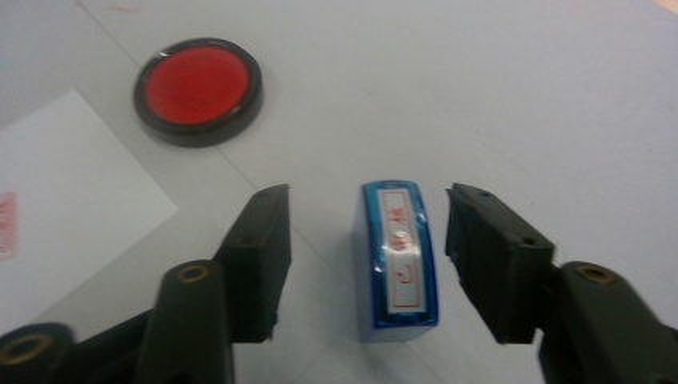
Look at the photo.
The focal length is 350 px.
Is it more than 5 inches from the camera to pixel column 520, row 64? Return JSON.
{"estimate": true}
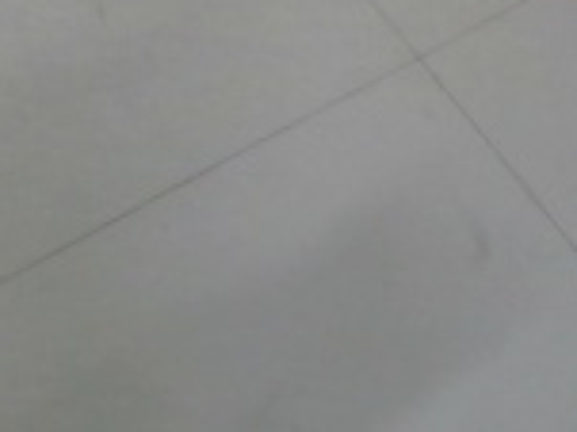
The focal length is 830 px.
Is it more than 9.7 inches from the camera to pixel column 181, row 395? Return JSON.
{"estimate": false}
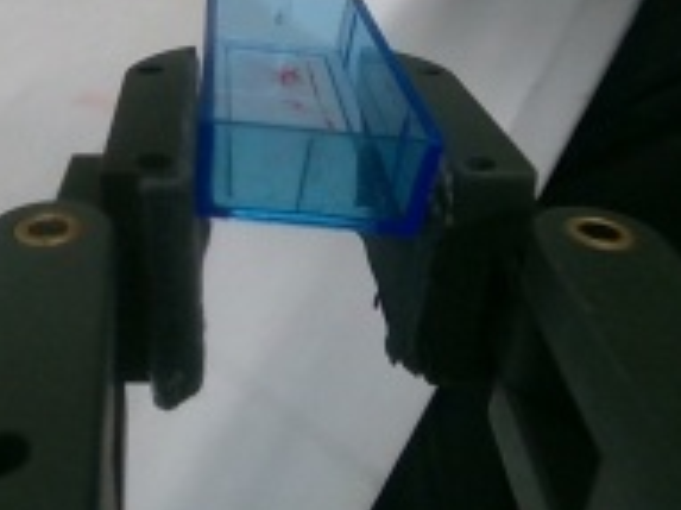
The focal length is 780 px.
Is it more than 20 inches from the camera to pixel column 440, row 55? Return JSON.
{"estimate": false}
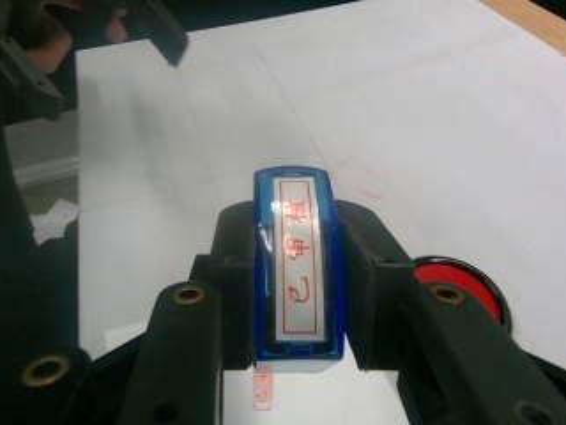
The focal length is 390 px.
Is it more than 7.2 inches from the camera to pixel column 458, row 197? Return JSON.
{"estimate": true}
